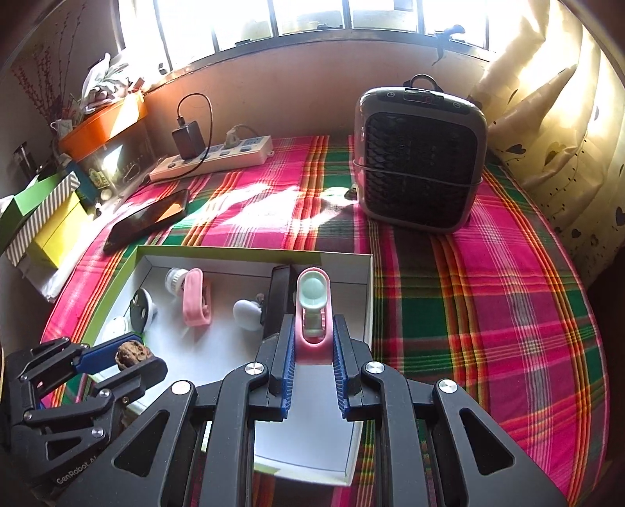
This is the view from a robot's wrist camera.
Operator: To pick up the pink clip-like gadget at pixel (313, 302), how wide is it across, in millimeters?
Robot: Just about 18 mm.
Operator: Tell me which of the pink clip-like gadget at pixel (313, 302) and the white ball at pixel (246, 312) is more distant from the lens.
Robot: the white ball
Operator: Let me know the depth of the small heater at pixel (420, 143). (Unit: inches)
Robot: The depth is 6.3 in.
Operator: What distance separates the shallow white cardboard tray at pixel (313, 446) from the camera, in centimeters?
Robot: 11.7 cm from the camera.
